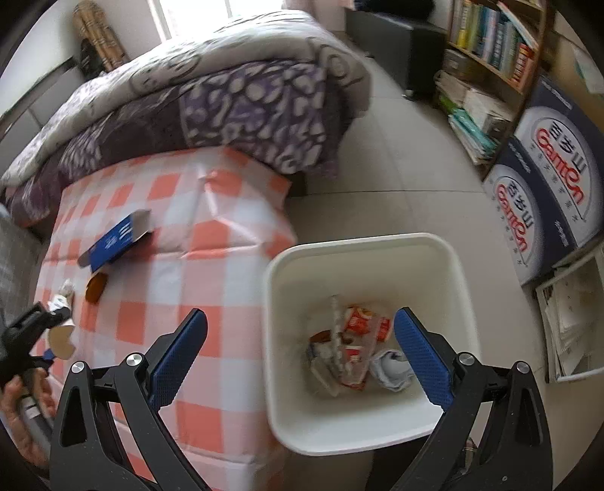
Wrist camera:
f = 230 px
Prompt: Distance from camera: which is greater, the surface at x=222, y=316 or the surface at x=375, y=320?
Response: the surface at x=375, y=320

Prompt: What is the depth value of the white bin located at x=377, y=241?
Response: about 250 mm

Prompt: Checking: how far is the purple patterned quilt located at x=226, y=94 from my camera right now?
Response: about 337 mm

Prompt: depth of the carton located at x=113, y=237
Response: about 233 mm

